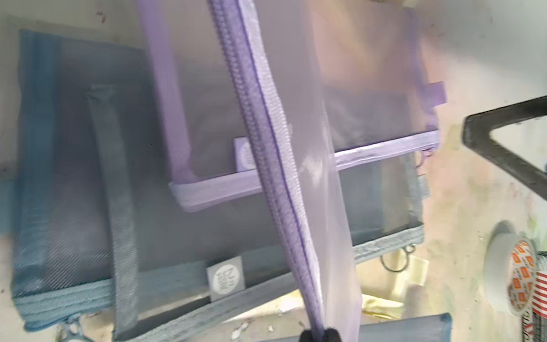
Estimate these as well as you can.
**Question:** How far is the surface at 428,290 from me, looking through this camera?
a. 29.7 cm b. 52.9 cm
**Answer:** a. 29.7 cm

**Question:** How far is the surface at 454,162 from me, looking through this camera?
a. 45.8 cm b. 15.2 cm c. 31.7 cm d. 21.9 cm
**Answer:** c. 31.7 cm

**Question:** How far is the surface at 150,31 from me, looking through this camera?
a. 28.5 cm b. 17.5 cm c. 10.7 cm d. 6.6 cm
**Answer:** b. 17.5 cm

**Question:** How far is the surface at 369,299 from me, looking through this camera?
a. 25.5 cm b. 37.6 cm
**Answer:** a. 25.5 cm

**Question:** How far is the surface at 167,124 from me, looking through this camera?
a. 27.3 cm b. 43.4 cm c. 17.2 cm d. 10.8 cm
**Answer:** c. 17.2 cm

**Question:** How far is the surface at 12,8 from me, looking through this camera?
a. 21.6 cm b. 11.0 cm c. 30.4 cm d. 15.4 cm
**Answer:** d. 15.4 cm

